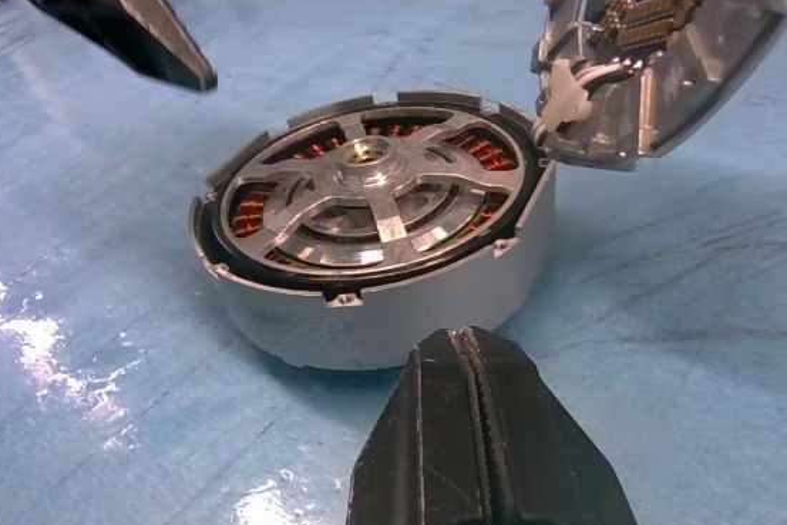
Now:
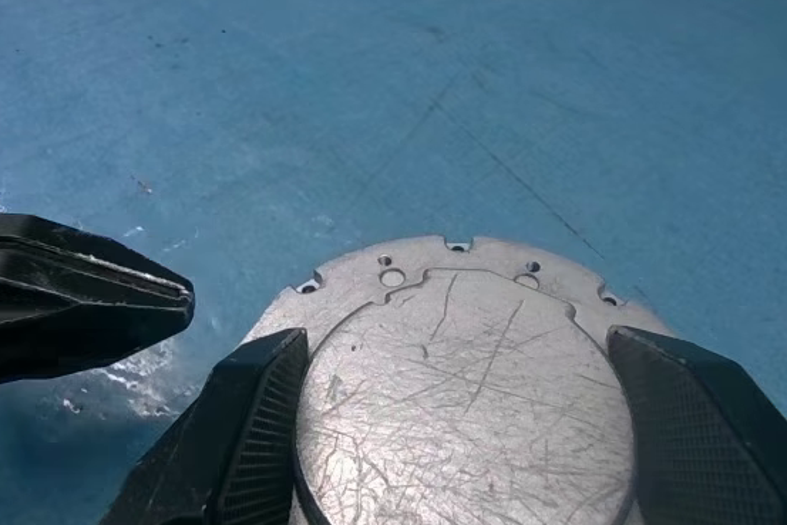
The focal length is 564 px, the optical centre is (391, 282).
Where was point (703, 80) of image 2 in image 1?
hidden
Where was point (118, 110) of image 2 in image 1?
[160, 134]
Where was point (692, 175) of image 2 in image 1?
hidden
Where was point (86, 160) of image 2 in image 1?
[142, 163]
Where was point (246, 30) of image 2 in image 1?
[244, 69]
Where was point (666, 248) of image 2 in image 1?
hidden
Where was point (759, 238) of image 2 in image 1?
hidden
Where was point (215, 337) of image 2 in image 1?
hidden
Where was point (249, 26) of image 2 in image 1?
[246, 67]
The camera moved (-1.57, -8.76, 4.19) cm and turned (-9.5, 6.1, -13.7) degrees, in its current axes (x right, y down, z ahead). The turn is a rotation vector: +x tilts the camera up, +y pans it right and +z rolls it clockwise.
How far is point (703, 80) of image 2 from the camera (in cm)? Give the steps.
Same point in image 1: hidden, so can't triangulate
Estimated depth ≈ 26.6 cm
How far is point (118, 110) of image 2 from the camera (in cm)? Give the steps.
Same point in image 1: (160, 134)
Lens distortion: small
Corrected for the turn = (160, 134) rotated by (9.5, -6.1, 13.7) degrees = (127, -47)
Shift in y = -47 - 110 = -157 px
Pixels from centre = -47 - 282 = -329 px
Depth = (focal length · move down - pixels from centre · move ahead) / shift = (564 · (-8.76) - (-329) · 4.19) / (-157) = (-4940.64 - (-1378.51)) / (-157) = -3562.13 / (-157) = 22.7 cm
